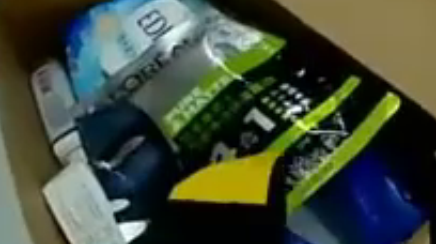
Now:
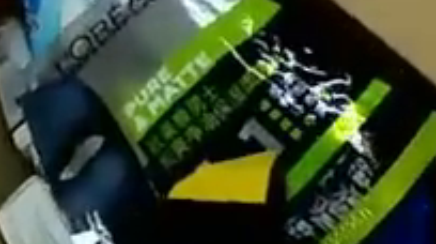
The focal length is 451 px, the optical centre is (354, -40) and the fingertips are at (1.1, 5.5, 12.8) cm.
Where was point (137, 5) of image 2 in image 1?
[179, 52]
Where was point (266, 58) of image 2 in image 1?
[272, 75]
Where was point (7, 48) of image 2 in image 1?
[49, 81]
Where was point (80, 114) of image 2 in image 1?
[128, 123]
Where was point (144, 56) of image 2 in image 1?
[181, 83]
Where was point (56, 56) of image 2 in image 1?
[110, 90]
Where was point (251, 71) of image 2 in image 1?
[259, 82]
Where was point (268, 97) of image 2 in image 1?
[269, 95]
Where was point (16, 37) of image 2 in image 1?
[57, 75]
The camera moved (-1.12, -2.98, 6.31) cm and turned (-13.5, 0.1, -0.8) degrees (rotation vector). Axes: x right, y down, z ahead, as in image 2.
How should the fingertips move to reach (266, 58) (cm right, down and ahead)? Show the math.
In image 1: (272, 75)
Lens distortion: small
Without the rotation = (272, 75) rotated by (13.5, -0.1, 0.8) degrees = (273, -35)
Disparity in y = -35 - 58 = -93 px
Pixels from centre = -35 - (-40) = 5 px
Depth = (focal length * move down - pixels from centre * move ahead) / disparity = (451 * (-2.98) - 5 * 6.31) / (-93) = (-1343.98 - 31.55) / (-93) = -1375.53 / (-93) = 14.8 cm
Right of the camera ~ -3.0 cm
Down from the camera ~ 3.3 cm
From the fingertips = (right, down, depth) - fingertips = (-3.0, 3.3, 14.8) - (1.1, 5.5, 12.8) = (-4.1, -2.2, 2.0) cm
Between the fingers? no
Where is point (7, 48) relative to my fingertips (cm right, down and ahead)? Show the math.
In image 1: (49, 81)
Lens distortion: too large to triangulate
Depth ~ 19.4 cm
Right of the camera ~ -19.4 cm
Down from the camera ~ 4.9 cm
From the fingertips = (right, down, depth) - fingertips = (-19.4, 4.9, 19.4) - (1.1, 5.5, 12.8) = (-20.5, -0.6, 6.6) cm
Between the fingers? no
